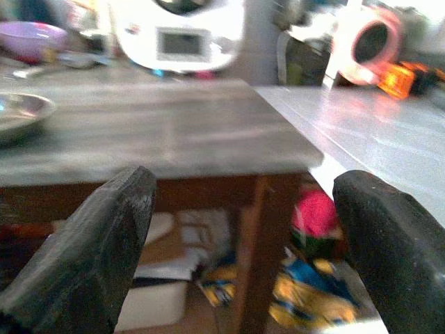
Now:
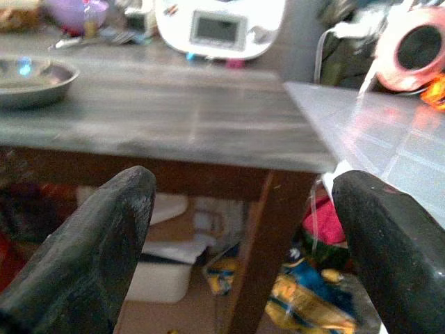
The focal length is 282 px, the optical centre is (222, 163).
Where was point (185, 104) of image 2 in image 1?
[166, 121]
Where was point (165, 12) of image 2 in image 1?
[127, 32]
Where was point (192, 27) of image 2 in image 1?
[157, 44]
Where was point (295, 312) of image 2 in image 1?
[297, 308]
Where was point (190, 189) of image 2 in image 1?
[182, 204]
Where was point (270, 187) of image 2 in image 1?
[263, 190]
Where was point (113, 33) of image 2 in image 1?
[73, 58]
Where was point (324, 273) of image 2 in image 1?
[318, 266]
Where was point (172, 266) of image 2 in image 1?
[166, 285]
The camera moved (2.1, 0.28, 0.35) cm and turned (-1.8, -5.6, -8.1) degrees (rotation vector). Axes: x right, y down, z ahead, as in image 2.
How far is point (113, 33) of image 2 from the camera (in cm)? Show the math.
Match in image 1: (73, 58)
Lens distortion: small
Corrected for the turn = (73, 58) rotated by (1.8, 5.6, 8.1) degrees = (121, 35)
Shift in x = 121 - 113 = 8 px, too small to triangulate
Depth: about 72.0 cm
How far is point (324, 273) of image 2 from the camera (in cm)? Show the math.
Match in image 1: (318, 266)
Lens distortion: small
Corrected for the turn = (318, 266) rotated by (1.8, 5.6, 8.1) degrees = (333, 274)
Shift in x = 333 - 324 = 9 px, too small to triangulate
Depth: about 76.8 cm
